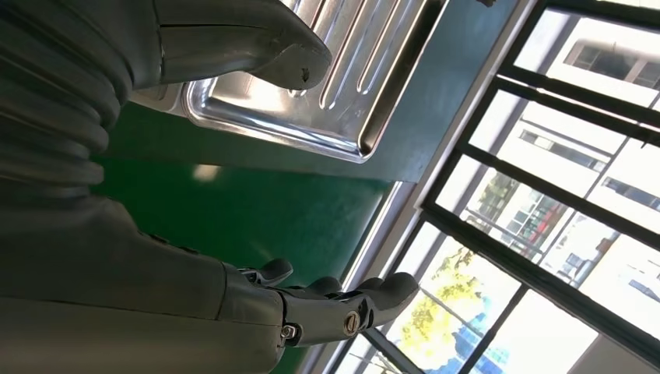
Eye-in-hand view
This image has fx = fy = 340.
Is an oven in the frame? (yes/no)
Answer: no
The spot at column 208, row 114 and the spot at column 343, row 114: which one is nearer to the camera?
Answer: spot at column 208, row 114
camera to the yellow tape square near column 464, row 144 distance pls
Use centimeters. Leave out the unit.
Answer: not visible
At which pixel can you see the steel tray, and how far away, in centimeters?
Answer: column 335, row 102, 29.5cm
